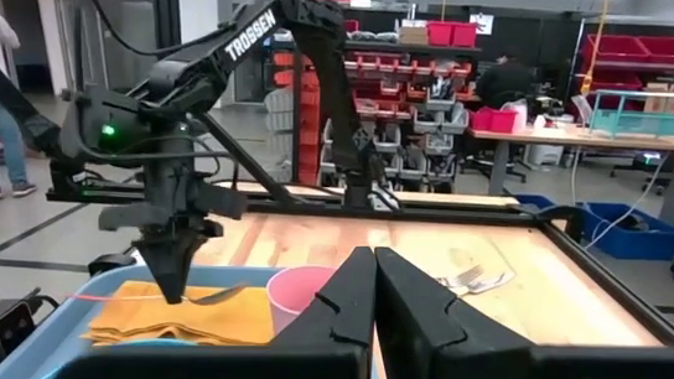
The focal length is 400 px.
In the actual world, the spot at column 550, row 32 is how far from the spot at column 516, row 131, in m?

2.097

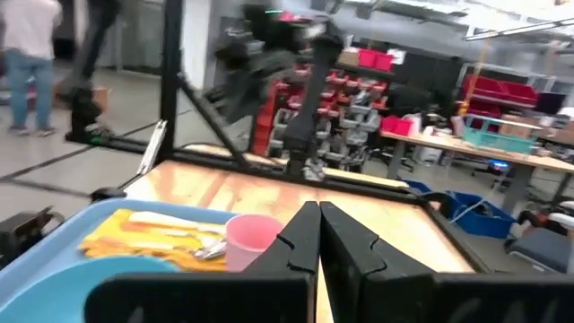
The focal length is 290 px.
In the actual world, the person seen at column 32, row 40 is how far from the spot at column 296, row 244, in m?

3.451

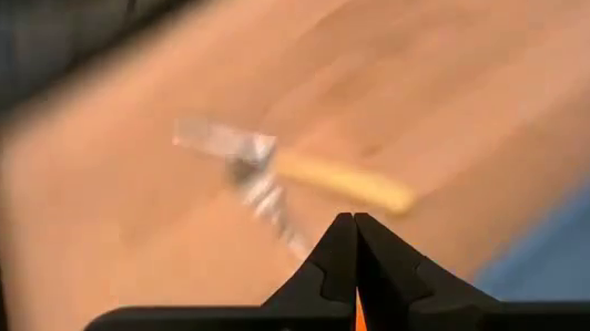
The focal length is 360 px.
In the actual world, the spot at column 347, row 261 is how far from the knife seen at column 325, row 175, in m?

0.195

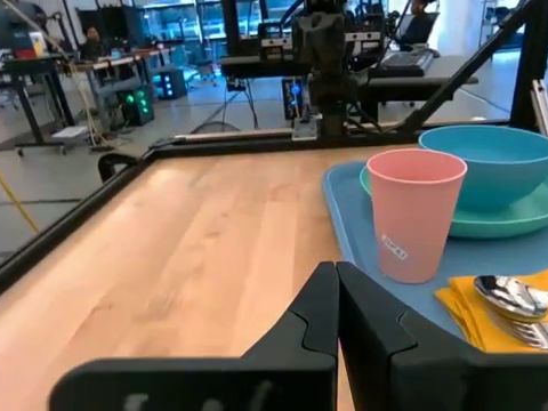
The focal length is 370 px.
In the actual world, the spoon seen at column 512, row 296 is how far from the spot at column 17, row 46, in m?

5.024

